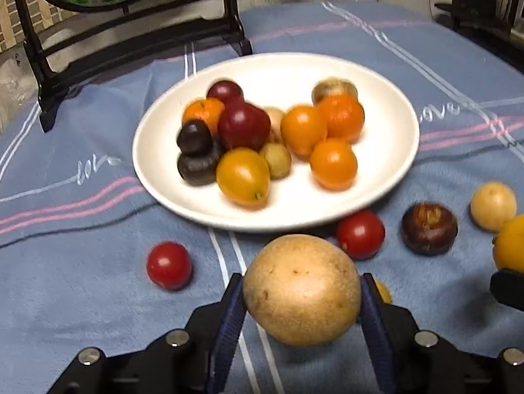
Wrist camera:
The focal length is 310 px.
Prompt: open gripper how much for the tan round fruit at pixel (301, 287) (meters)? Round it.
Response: Approximately 0.04 meters

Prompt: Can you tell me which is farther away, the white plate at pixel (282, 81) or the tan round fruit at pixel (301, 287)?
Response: The white plate

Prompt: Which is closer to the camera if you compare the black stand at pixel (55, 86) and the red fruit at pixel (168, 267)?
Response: The red fruit

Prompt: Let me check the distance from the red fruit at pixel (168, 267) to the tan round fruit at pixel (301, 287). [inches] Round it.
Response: Approximately 4 inches

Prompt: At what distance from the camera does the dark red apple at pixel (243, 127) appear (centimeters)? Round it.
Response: Approximately 22 centimeters

